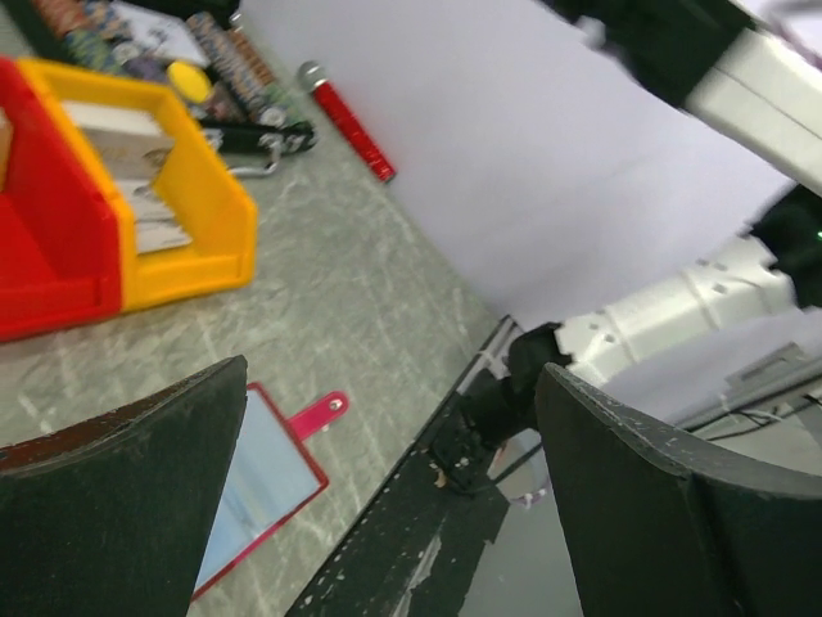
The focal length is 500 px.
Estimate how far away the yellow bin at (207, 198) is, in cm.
39.4
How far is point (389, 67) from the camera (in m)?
0.78
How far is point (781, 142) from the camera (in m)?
0.33
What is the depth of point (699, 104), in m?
0.31
